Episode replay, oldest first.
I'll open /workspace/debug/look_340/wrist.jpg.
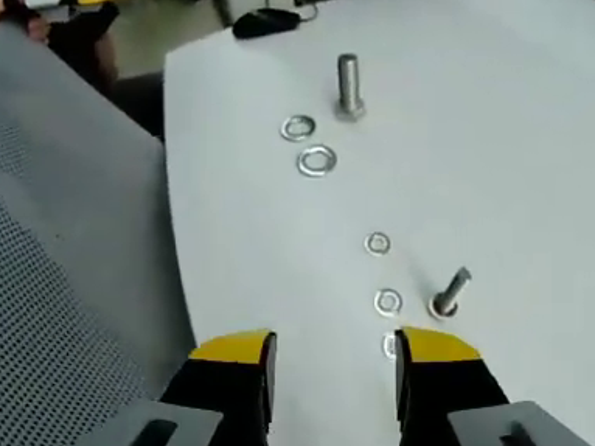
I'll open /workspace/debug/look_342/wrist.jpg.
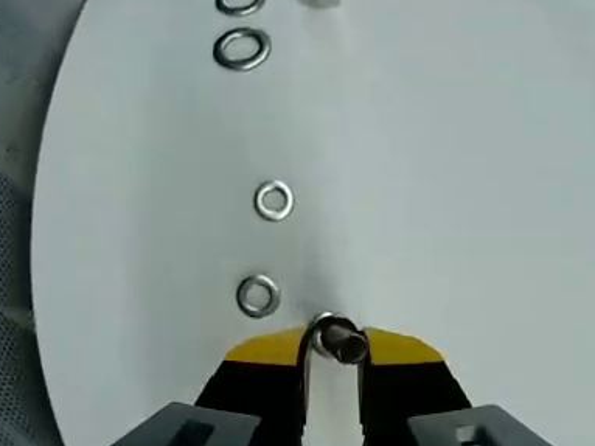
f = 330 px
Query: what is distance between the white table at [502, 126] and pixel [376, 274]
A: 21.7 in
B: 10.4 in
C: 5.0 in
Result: C
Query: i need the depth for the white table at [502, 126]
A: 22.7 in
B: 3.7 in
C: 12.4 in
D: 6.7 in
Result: D
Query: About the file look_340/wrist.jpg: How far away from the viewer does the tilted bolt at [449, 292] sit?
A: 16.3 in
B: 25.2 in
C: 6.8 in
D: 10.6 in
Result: C
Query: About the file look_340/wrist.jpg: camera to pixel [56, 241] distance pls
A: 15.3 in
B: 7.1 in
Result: B
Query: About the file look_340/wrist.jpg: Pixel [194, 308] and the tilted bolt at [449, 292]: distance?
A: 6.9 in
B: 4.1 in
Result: A
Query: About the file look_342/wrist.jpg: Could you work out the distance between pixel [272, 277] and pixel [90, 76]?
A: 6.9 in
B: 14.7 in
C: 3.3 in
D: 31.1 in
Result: A
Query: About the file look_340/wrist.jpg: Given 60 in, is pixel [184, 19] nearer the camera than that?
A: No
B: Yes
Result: A
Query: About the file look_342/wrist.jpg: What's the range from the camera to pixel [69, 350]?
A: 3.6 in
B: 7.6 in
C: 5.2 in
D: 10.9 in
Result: C
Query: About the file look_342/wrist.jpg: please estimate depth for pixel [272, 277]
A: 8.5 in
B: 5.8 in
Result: B
